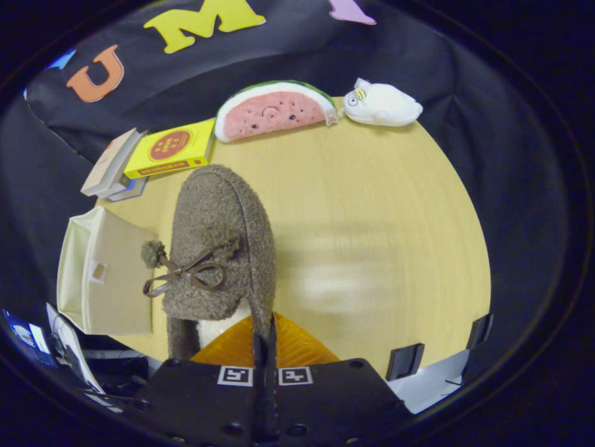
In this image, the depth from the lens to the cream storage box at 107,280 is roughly 21.5 centimeters.
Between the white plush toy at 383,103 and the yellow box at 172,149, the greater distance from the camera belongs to the yellow box.
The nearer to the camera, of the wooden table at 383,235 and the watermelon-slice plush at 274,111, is the wooden table.
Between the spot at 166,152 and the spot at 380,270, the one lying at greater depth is the spot at 166,152.
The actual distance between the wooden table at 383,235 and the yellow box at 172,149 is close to 55.7 centimeters.
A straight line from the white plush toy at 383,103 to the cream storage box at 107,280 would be 70.4 centimeters long.
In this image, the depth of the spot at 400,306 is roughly 26.0 centimeters.
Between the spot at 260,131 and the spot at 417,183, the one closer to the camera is the spot at 417,183.
